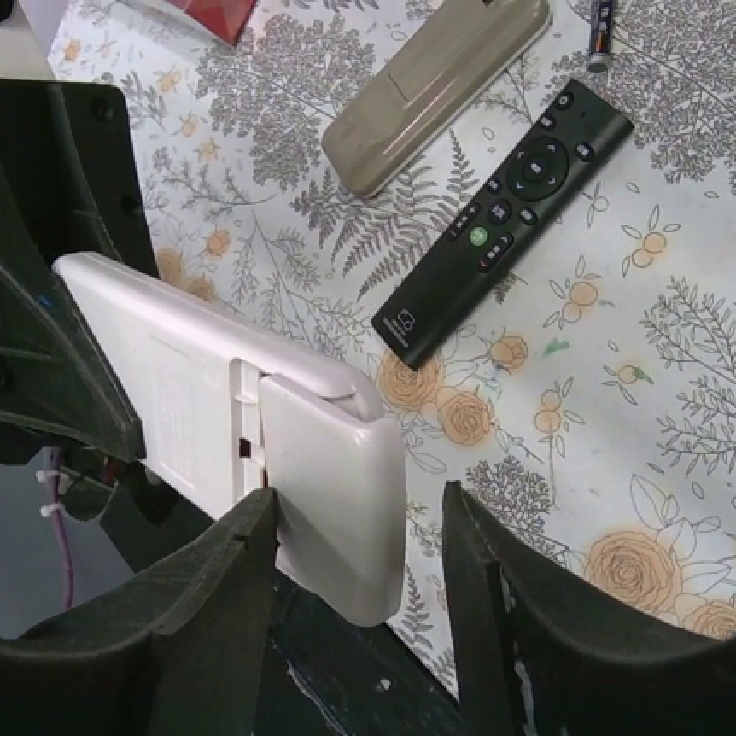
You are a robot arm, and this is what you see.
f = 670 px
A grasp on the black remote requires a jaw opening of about 3.7 cm.
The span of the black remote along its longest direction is 14.9 cm.
